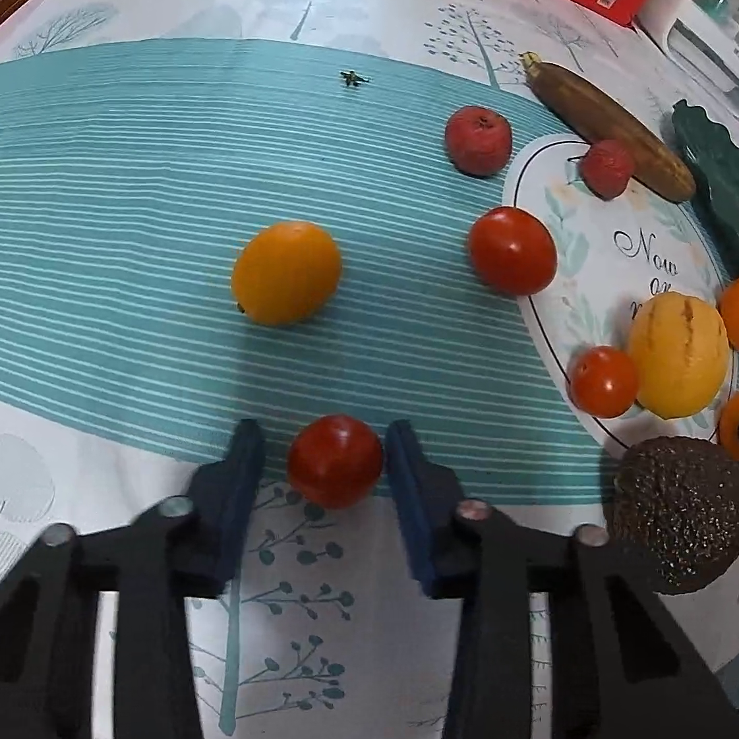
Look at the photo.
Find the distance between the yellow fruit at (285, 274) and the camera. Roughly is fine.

Around 5 inches.

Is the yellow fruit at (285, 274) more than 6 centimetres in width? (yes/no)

no

